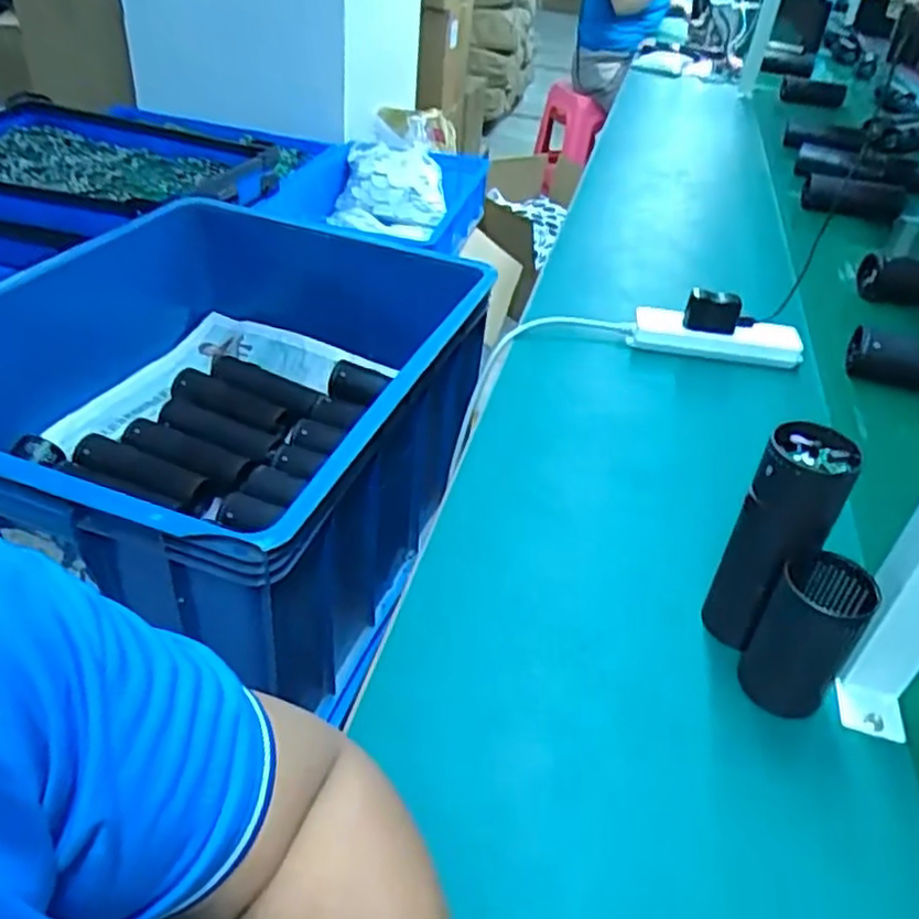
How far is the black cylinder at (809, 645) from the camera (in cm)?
49.0
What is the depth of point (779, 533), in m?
0.49
